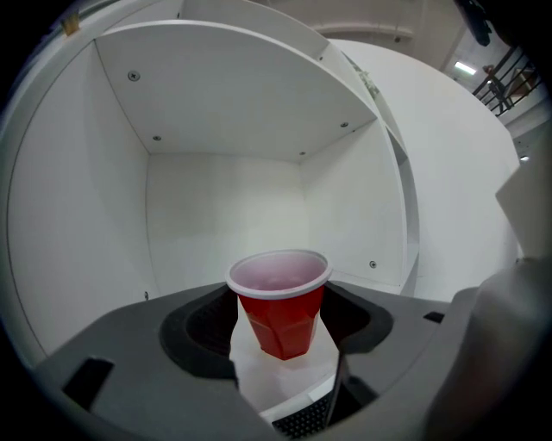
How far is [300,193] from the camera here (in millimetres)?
367

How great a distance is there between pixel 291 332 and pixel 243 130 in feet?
0.899

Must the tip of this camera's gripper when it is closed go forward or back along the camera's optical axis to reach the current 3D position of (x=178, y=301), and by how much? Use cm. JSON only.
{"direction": "back", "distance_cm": 6.3}

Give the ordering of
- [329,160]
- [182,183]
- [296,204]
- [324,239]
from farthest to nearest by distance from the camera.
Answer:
[296,204] > [324,239] > [329,160] > [182,183]

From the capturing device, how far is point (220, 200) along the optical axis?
0.265 m

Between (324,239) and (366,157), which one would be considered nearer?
(366,157)

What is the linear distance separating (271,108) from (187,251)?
29.6cm

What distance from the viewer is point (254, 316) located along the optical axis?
0.216 ft

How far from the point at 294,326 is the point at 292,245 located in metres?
0.286

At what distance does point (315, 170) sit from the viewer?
1.055 feet

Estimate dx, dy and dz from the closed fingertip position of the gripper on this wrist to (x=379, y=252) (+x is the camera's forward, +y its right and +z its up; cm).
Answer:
(8.9, 18.2, -0.9)

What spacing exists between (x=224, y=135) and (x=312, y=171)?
23.0 cm

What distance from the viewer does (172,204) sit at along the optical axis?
21.8 centimetres

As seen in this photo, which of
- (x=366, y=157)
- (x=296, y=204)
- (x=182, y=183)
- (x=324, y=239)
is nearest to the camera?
(x=366, y=157)

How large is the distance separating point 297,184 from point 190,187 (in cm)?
27.3

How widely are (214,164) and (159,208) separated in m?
0.147

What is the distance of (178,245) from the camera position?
8.73 inches

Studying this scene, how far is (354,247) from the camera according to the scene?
246mm

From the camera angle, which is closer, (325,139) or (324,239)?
(325,139)

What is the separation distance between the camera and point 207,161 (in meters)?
0.251

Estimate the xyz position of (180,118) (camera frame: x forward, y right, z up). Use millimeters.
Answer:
(138, -142, 150)

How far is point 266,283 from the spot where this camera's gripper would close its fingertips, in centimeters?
2.1

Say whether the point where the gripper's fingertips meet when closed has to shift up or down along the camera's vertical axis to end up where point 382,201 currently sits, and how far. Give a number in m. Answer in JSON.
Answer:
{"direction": "up", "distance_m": 0.085}

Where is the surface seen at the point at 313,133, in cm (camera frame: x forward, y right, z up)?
(22.8, 7.3, 17.1)

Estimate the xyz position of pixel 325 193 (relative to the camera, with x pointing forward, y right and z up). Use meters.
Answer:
(0.302, 0.119, 0.063)

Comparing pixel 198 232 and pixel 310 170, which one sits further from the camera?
pixel 310 170

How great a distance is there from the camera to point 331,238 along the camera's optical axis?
0.299m
